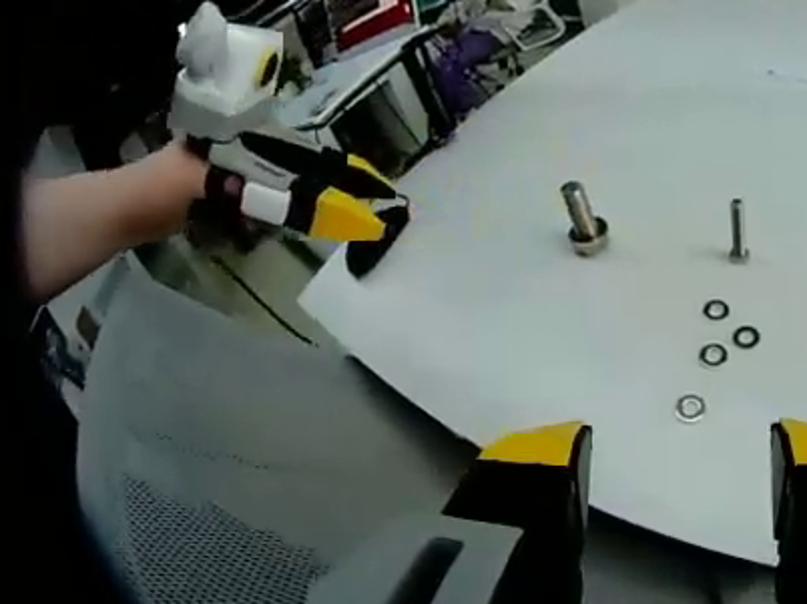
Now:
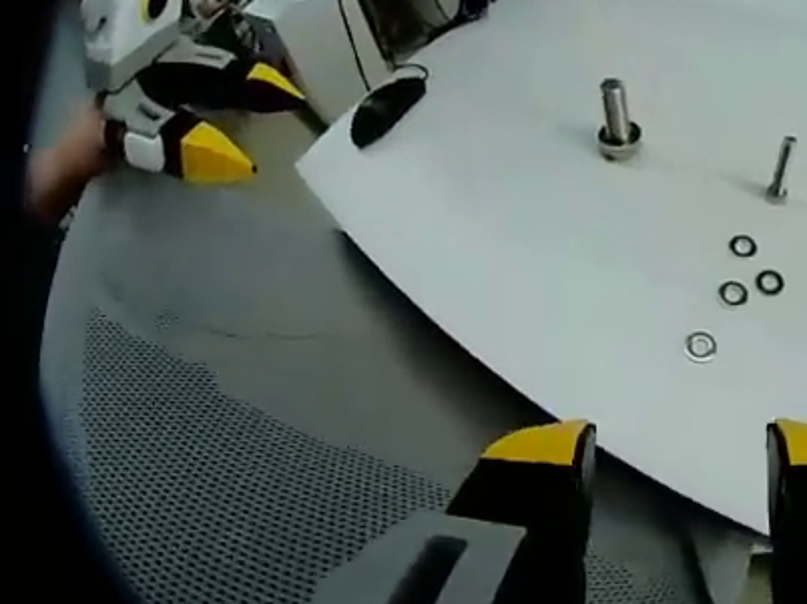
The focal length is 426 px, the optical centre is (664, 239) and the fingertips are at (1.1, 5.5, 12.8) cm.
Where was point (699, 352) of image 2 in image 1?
[690, 414]
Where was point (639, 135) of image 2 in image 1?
[605, 228]
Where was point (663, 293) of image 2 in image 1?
[647, 368]
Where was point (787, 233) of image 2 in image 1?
[757, 289]
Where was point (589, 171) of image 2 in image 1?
[564, 270]
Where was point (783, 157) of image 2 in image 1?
[736, 219]
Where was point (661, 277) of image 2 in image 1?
[644, 353]
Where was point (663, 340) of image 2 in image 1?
[654, 408]
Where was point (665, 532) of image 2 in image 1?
[694, 595]
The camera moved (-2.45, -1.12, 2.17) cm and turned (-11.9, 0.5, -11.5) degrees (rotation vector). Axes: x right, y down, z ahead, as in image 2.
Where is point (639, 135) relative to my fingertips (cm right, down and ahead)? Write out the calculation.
Match in image 1: (605, 228)
Lens distortion: small
Corrected for the turn = (605, 228) rotated by (11.9, -0.5, 11.5) degrees = (612, 126)
Shift in x = 612 - 639 = -27 px
Pixels from centre = 612 - 664 = -52 px
Depth = (focal length * move right - pixels from centre * move ahead) / shift = (426 * (-2.45) - (-52) * 2.17) / (-27) = (-1043.7 - (-112.84)) / (-27) = -930.86 / (-27) = 34.5 cm
Right of the camera: about -2.1 cm
Down from the camera: about -8.7 cm
Offset = (right, down, depth) - fingertips = (-2.1, -8.7, 34.5) - (1.1, 5.5, 12.8) = (-3.2, -14.2, 21.7) cm
Between the fingers? no
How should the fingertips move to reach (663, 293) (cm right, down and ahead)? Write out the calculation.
Match in image 1: (647, 368)
Lens distortion: small
Corrected for the turn = (647, 368) rotated by (11.9, -0.5, 11.5) degrees = (628, 270)
Shift in x = 628 - 663 = -35 px
Pixels from centre = 628 - 664 = -36 px
Depth = (focal length * move right - pixels from centre * move ahead) / shift = (426 * (-2.45) - (-36) * 2.17) / (-35) = (-1043.7 - (-78.12)) / (-35) = -965.58 / (-35) = 27.6 cm
Right of the camera = (x - centre x) * depth / focal length = (663 - 664) * 27.6 / 426 = -0.1 cm
Down from the camera = (y - centre y) * depth / focal length = (293 - 239) * 27.6 / 426 = 3.5 cm
Offset = (right, down, depth) - fingertips = (-0.1, 3.5, 27.6) - (1.1, 5.5, 12.8) = (-1.2, -2.0, 14.8) cm
Between the fingers? no
